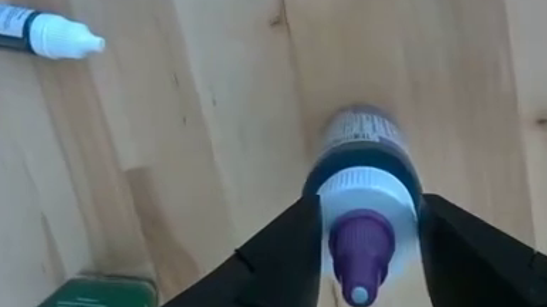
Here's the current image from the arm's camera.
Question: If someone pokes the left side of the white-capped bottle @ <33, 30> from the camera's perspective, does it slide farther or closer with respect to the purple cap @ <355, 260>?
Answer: closer

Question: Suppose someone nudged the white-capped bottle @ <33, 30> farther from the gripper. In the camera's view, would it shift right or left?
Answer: left

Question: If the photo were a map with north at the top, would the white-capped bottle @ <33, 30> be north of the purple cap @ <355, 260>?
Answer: yes

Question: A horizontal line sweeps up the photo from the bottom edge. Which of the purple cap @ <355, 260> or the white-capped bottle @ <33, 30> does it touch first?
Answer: the purple cap

